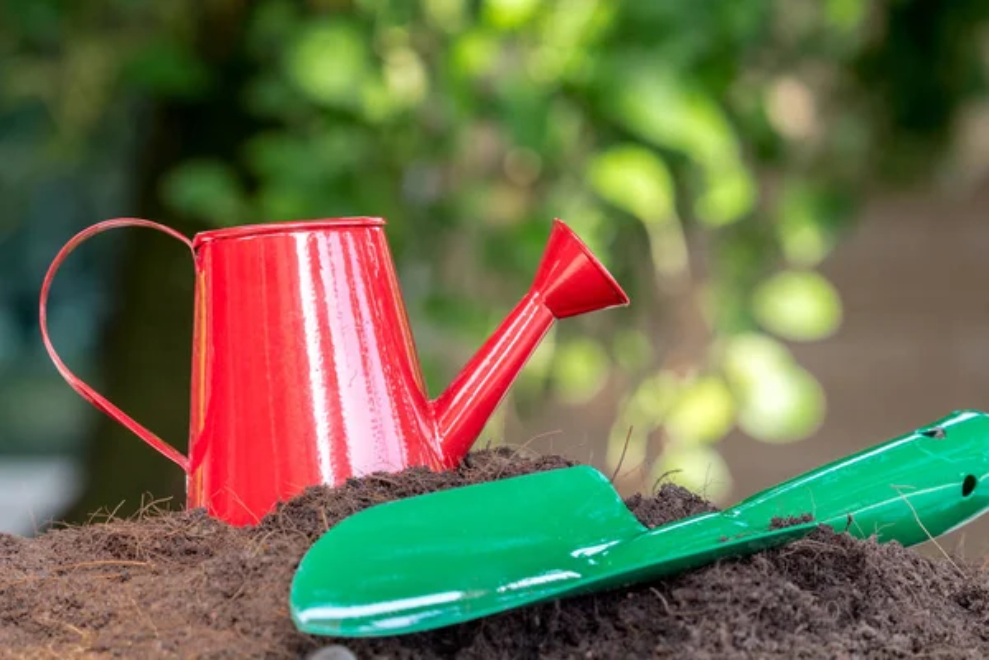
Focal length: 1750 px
Input: Could you tell me how long the watering can spout at (523, 335) is in the real world, in cm? Round it.
Output: My estimate is 7 cm.
Input: how long is the red watering can at (327, 357) actually, not in the image
Measure in cm. Round it.
Output: It's 16 cm long.
Input: Give me the range from the camera to the watering can spout at (523, 335). Measure in cm. Round it.
Output: 53 cm from the camera.
Input: Tell me if the watering can handle at (73, 377) would slide into a 4 cm opening without touching the sides. Write 1 for yes and 0 for no.
Output: 0
Input: Quick one: depth of the spout opening at (574, 276), in cm? Round it.
Output: I'd estimate 51 cm.
Input: What's the end-to-end length of the watering can handle at (73, 377), in cm? Round it.
Output: 8 cm.
